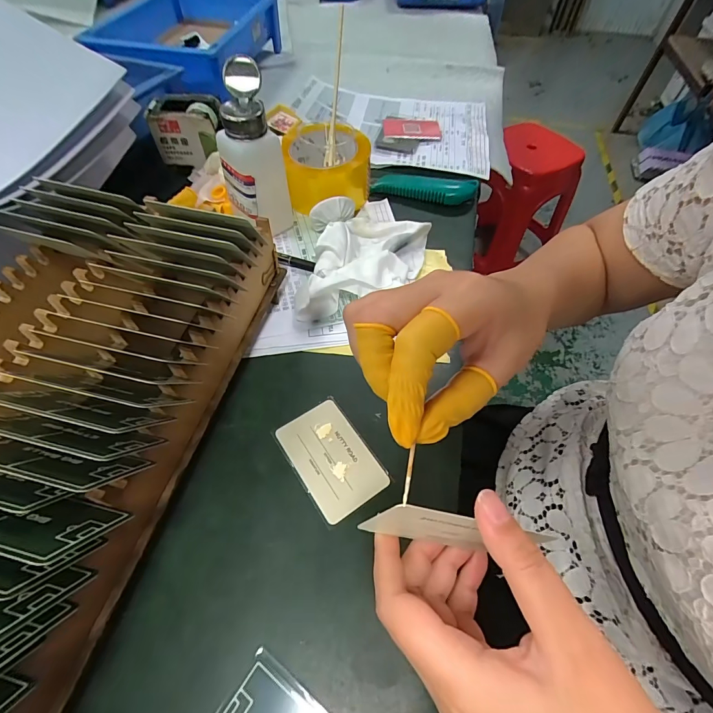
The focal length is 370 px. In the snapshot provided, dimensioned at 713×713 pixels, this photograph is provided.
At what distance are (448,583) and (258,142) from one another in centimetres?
38.1

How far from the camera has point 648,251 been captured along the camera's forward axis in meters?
0.27

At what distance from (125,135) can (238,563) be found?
441mm

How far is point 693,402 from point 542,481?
0.560 feet

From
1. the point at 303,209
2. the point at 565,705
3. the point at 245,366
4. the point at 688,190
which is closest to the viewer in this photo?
the point at 565,705

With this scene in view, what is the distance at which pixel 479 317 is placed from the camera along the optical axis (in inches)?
6.70

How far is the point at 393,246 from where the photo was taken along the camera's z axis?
0.40m

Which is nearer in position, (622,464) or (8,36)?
(622,464)

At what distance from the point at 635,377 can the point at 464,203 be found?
307 millimetres

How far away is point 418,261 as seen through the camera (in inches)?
16.04

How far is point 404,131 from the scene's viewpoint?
1.761ft

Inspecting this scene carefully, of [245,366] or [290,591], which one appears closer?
[290,591]

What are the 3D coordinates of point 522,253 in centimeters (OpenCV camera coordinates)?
(60.4, -37.3, 134.9)

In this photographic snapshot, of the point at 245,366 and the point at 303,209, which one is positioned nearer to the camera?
the point at 245,366

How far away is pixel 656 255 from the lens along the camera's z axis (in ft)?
0.88

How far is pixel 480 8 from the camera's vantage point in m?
0.89

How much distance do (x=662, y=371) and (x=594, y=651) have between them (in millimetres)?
164

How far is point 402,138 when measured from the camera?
52.7 cm

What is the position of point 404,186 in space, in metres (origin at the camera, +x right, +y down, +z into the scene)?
(0.060, -0.214, 0.464)

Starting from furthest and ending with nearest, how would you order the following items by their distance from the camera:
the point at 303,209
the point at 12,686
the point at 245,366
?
the point at 303,209 > the point at 245,366 > the point at 12,686

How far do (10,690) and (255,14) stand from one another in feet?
2.65

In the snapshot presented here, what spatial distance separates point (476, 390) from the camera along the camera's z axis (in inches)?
7.03

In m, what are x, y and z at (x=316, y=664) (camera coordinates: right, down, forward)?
(-0.024, 0.180, 0.217)
